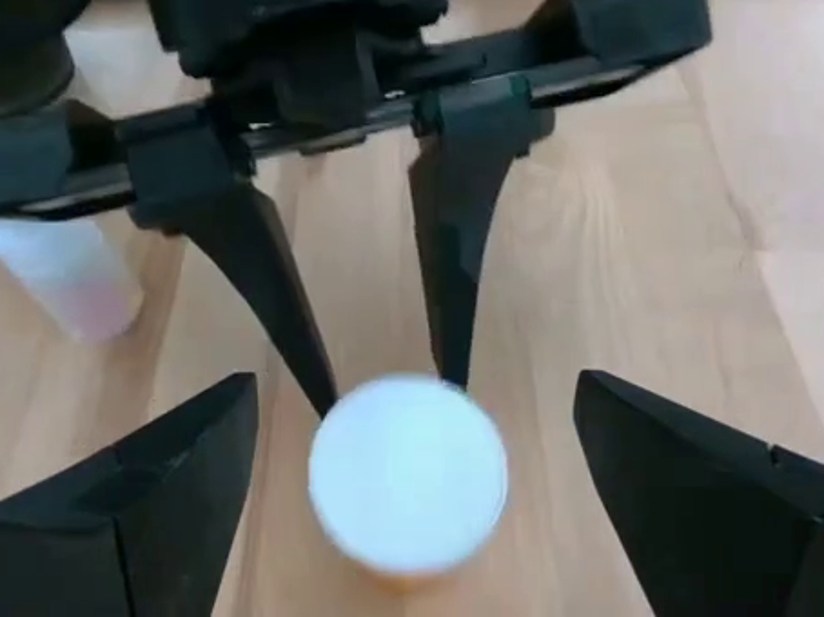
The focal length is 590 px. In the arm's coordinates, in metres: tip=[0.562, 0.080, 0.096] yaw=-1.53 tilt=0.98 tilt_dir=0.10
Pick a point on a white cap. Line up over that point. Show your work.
White cap: pixel (405, 465)
Where the gripper would land: (417, 453)
Offset right in the picture ≈ -0.003 m
Offset up in the picture ≈ -0.003 m
Picture right, in the arm's axes = (cos(yaw), sin(yaw)) = (cos(-1.53), sin(-1.53)) = (0.041, -0.999)
Picture up, in the arm's axes = (-sin(yaw), cos(yaw)) = (0.999, 0.041)
Move = offset right × picture right + offset up × picture up = -0.003 × (0.041, -0.999) + (-0.003) × (0.999, 0.041) = (-0.003, 0.003) m
New position = tip + move = (0.562, 0.080) + (-0.003, 0.003) = (0.559, 0.083) m
Length of the move = √((-0.003)² + 0.003²) = 0.004 m
Lined up to begin with (within 0.02 m)? 0.004 < 0.02, so yes
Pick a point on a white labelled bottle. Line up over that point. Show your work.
White labelled bottle: pixel (58, 254)
Where the gripper would land: (417, 453)
Offset right in the picture ≈ -0.114 m
Offset up in the picture ≈ 0.075 m
Picture right, in the arm's axes = (cos(yaw), sin(yaw)) = (cos(-1.53), sin(-1.53)) = (0.041, -0.999)
Picture up, in the arm's axes = (-sin(yaw), cos(yaw)) = (0.999, 0.041)
Move = offset right × picture right + offset up × picture up = -0.114 × (0.041, -0.999) + 0.075 × (0.999, 0.041) = (0.070, 0.117) m
New position = tip + move = (0.562, 0.080) + (0.070, 0.117) = (0.632, 0.197) m
Length of the move = √(0.070² + 0.117²) = 0.136 m
Lined up to begin with (within 0.02 m)? 0.136 ≥ 0.02, so no
